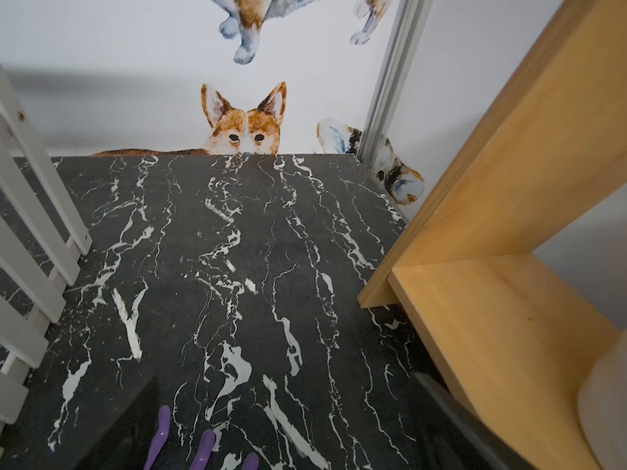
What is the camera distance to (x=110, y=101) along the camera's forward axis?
38.6cm

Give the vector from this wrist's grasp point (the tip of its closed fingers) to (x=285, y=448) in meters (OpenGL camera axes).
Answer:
(-0.011, -0.094, -0.095)

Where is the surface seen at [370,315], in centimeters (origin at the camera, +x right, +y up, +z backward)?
(5.7, -7.8, -28.1)

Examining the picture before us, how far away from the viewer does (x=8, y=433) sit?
0.157 metres

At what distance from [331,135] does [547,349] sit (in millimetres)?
436

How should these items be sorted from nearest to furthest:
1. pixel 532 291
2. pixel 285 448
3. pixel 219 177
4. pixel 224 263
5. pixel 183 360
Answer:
pixel 285 448 → pixel 183 360 → pixel 532 291 → pixel 224 263 → pixel 219 177

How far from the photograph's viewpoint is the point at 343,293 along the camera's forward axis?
295 mm

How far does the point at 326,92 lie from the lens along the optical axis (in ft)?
1.559

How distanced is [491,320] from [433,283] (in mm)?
44

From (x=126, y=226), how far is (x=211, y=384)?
0.218 metres

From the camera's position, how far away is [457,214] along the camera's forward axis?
191 millimetres

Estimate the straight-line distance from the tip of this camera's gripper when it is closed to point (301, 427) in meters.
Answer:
0.137

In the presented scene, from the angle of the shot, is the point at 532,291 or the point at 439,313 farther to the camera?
the point at 532,291

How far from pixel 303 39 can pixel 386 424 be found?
477 millimetres

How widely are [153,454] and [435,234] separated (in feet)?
0.793

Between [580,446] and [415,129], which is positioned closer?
[580,446]

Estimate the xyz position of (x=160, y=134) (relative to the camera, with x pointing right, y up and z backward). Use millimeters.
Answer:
(-271, 165, -436)

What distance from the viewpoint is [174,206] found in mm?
343

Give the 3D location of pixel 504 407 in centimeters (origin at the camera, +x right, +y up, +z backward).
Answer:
(10.9, -9.4, -16.6)

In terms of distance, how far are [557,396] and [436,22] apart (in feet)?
1.423

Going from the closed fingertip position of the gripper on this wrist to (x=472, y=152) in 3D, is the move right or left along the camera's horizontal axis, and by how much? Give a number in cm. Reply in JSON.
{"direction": "right", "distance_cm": 9.4}

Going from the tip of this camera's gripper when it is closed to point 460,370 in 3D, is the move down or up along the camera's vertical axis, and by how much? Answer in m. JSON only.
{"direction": "down", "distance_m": 0.028}

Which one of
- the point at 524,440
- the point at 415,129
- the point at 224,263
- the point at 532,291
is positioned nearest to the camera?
the point at 524,440

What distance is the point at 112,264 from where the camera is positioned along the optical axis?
10.41 inches

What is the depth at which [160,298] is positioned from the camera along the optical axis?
0.249 meters

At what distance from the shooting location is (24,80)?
33.7cm

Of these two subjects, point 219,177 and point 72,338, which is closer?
point 72,338
